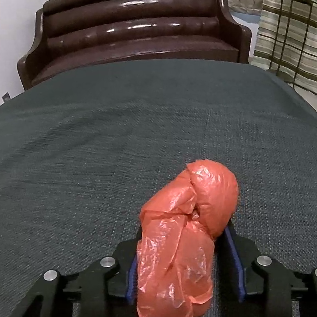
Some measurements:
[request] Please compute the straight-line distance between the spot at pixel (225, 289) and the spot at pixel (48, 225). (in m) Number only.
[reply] 0.137
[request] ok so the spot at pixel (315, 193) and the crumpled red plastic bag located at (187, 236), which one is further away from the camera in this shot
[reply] spot at pixel (315, 193)
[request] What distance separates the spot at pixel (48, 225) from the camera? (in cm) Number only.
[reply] 13.5
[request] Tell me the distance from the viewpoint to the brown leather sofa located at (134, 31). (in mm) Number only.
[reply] 1526
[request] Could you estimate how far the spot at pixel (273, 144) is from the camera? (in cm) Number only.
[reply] 17.9
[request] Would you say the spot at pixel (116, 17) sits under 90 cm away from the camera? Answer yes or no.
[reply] No.
